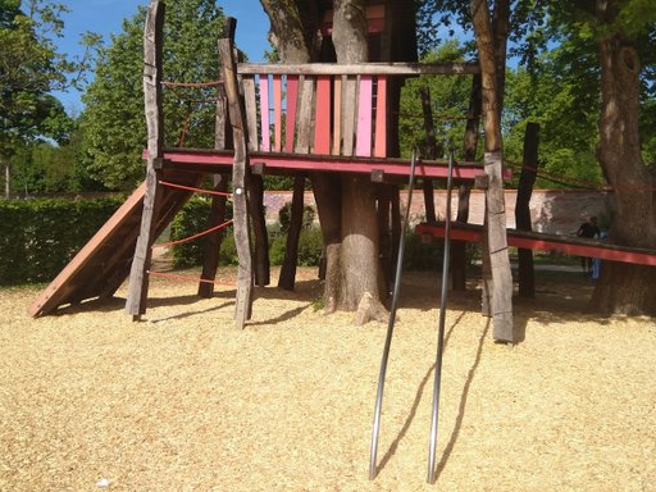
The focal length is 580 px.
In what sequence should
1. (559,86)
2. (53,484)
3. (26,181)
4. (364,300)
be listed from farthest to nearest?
1. (26,181)
2. (559,86)
3. (364,300)
4. (53,484)

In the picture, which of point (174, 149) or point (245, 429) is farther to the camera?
point (174, 149)

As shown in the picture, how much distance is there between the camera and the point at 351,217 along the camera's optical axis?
317 inches

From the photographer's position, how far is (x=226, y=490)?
388cm

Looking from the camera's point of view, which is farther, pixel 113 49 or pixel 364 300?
pixel 113 49

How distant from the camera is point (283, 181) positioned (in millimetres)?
38627

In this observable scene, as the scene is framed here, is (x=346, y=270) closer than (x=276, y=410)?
No

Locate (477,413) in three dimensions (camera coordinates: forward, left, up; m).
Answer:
(5.10, -1.30, -1.45)

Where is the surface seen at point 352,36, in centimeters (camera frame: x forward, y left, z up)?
(793, -34, 285)

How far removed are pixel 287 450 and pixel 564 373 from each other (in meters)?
3.23

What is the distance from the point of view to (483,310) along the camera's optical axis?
8133mm

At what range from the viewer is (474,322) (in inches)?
309

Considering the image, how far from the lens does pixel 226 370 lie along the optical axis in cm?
601

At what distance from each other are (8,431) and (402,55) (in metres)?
9.59

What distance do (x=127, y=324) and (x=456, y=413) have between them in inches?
181

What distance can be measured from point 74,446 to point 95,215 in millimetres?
9800

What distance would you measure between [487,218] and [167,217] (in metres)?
4.84

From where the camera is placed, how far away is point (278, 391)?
551cm

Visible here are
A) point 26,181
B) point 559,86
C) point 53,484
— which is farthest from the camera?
point 26,181

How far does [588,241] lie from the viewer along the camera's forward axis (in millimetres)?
8485

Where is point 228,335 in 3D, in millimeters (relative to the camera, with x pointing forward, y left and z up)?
(7136, 1223, -1095)

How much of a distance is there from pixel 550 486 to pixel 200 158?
5.76 meters

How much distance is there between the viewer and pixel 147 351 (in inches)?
259
